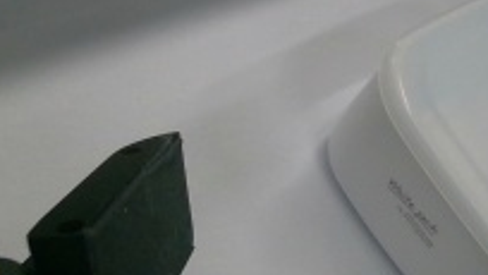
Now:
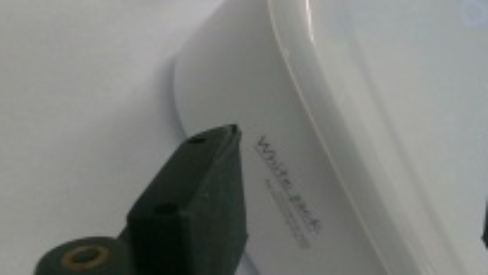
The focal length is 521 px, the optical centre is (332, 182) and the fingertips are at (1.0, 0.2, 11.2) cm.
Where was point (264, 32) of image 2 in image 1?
[381, 112]
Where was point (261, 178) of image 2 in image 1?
[394, 205]
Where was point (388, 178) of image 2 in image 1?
[477, 187]
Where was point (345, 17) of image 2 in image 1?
[434, 97]
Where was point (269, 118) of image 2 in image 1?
[392, 165]
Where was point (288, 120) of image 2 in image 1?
[404, 164]
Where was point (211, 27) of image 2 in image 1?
[350, 116]
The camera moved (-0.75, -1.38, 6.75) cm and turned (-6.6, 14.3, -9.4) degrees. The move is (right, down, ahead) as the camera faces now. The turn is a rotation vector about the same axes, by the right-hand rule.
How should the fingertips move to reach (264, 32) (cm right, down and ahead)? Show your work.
In image 1: (381, 112)
Lens distortion: small
Corrected for the turn = (381, 112) rotated by (6.6, -14.3, 9.4) degrees = (266, 48)
Parallax in y = 48 - 32 = 16 px
Pixels from centre = 48 - 182 = -134 px
Depth = (focal length * move down - pixels from centre * move ahead) / parallax = (521 * (-1.38) - (-134) * 6.75) / 16 = (-718.98 - (-904.5)) / 16 = 185.52 / 16 = 11.6 cm
Right of the camera = (x - centre x) * depth / focal length = (264 - 332) * 11.6 / 521 = -1.5 cm
Down from the camera = (y - centre y) * depth / focal length = (32 - 182) * 11.6 / 521 = -3.3 cm
From the fingertips = (right, down, depth) - fingertips = (-1.5, -3.3, 11.6) - (1.0, 0.2, 11.2) = (-2.5, -3.5, 0.4) cm
If I closed now, would that point be between the fingertips? no
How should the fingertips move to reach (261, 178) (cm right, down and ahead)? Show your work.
In image 1: (394, 205)
Lens distortion: small
Corrected for the turn = (394, 205) rotated by (6.6, -14.3, 9.4) degrees = (264, 144)
Parallax in y = 144 - 178 = -34 px
Pixels from centre = 144 - 182 = -38 px
Depth = (focal length * move down - pixels from centre * move ahead) / parallax = (521 * (-1.38) - (-38) * 6.75) / (-34) = (-718.98 - (-256.5)) / (-34) = -462.48 / (-34) = 13.6 cm
Right of the camera = (x - centre x) * depth / focal length = (261 - 332) * 13.6 / 521 = -1.9 cm
Down from the camera = (y - centre y) * depth / focal length = (178 - 182) * 13.6 / 521 = -0.1 cm
From the fingertips = (right, down, depth) - fingertips = (-1.9, -0.1, 13.6) - (1.0, 0.2, 11.2) = (-2.9, -0.3, 2.4) cm
If I closed now, would that point be between the fingertips? no
